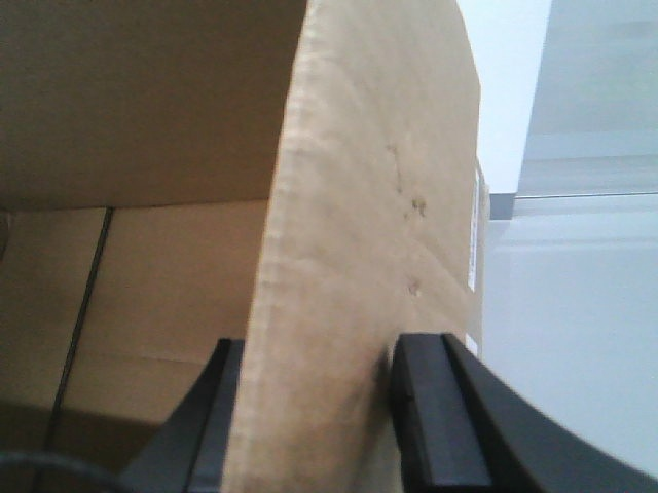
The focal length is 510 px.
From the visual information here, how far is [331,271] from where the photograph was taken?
0.301 ft

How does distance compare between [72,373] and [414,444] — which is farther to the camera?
[72,373]

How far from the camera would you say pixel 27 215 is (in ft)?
1.469

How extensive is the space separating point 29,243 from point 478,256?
0.379 meters

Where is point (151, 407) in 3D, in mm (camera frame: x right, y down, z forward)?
(-122, 123, 350)

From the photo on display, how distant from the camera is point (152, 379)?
360mm

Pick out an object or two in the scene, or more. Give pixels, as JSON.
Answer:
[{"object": "small white label", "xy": [473, 236]}]

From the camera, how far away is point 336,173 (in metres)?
0.095

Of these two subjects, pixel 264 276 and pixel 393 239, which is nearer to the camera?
pixel 264 276

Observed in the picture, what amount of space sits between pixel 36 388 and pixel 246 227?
20.3cm

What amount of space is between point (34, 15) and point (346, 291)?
0.655 ft

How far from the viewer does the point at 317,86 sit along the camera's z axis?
93 millimetres

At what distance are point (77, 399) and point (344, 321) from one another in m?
0.356

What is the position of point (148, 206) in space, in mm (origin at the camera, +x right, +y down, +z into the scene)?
(-143, -18, 403)

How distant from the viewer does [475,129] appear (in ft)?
0.782

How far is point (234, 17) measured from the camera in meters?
0.191

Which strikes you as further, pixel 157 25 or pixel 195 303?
pixel 195 303

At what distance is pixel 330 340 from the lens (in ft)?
0.291
